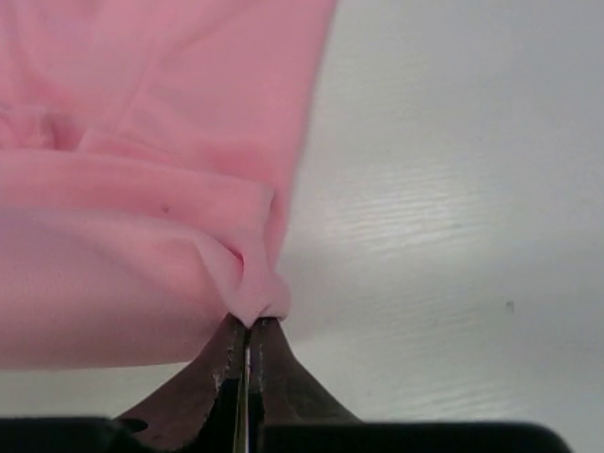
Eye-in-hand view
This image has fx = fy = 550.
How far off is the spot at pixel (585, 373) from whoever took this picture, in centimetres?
25.5 cm

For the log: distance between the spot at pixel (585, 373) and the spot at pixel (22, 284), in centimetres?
24.2 cm

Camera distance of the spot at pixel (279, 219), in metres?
0.256 m

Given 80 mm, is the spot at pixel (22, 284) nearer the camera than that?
no

